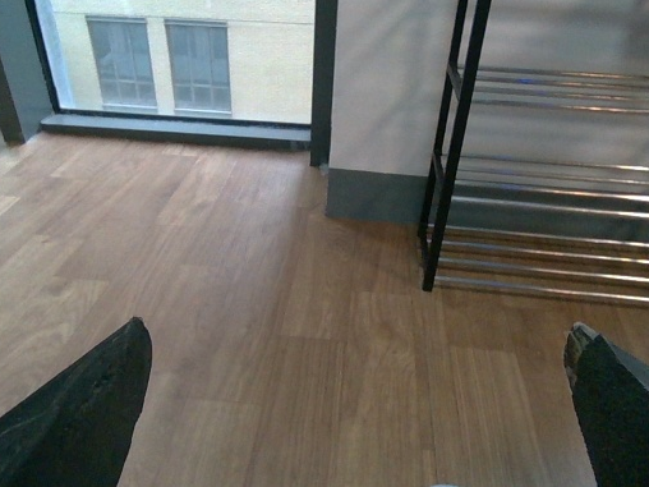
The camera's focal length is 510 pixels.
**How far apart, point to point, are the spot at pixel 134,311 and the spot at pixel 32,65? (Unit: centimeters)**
Around 92.4cm, point to point.

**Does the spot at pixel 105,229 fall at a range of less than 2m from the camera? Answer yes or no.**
Yes.

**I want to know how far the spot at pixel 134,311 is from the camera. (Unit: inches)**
33.6in or so.

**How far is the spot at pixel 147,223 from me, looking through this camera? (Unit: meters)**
It's 1.090m away.

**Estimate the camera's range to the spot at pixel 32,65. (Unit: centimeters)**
About 135.7cm from the camera.

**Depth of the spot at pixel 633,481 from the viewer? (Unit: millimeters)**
Its depth is about 83mm.

